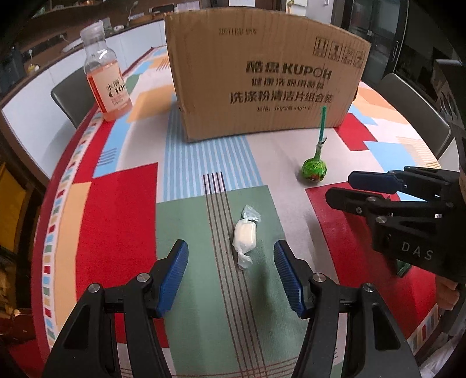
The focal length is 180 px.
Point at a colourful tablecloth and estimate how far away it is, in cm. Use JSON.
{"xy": [116, 209], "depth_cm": 16.0}
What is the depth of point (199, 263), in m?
0.14
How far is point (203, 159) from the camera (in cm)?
19.3
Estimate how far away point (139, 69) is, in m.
0.42
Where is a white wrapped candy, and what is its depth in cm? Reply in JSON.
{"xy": [245, 235], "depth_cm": 13.5}
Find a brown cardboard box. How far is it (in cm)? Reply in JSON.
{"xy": [262, 73], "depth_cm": 14.2}
